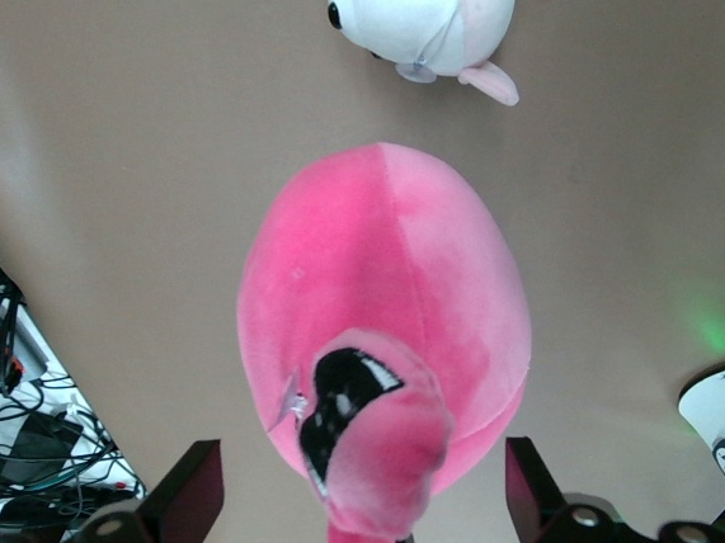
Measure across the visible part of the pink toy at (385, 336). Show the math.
True span ≈ 15.3 cm
Edge pixels: (303, 170), (455, 478)
Apparent span = √((455 - 303)² + (478 - 170)²) = 343 px
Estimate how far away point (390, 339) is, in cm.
17.3
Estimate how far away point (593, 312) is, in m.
0.655
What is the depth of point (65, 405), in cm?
76.1
